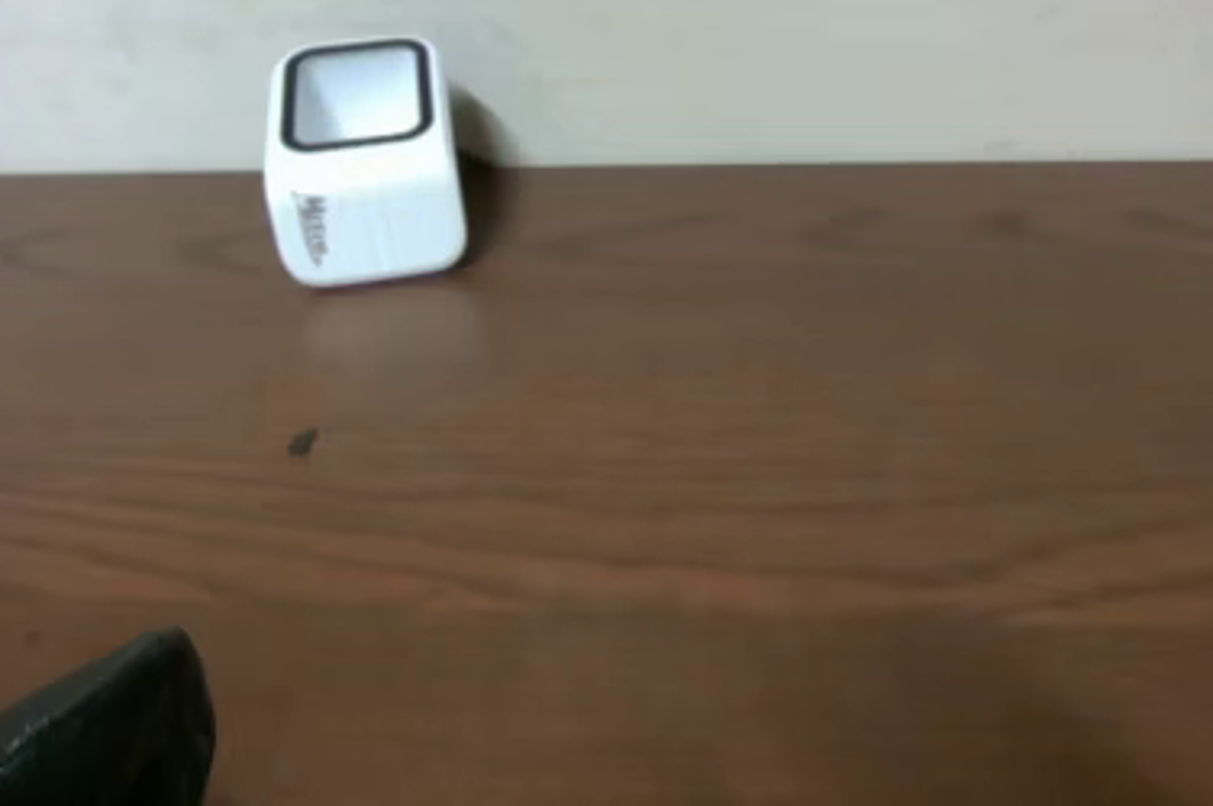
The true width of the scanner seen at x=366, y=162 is 8.7cm.
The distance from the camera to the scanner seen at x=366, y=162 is 47.4cm.
